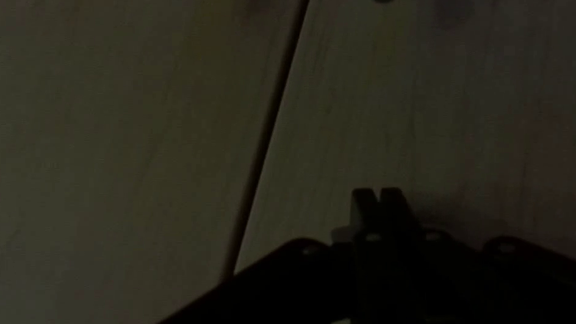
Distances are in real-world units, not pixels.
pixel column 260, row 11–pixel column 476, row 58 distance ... 107 mm
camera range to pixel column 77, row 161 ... 235 mm
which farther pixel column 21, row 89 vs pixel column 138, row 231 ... pixel column 21, row 89
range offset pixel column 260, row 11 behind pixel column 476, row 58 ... 46 mm
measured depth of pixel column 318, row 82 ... 204 mm
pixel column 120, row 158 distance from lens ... 226 mm
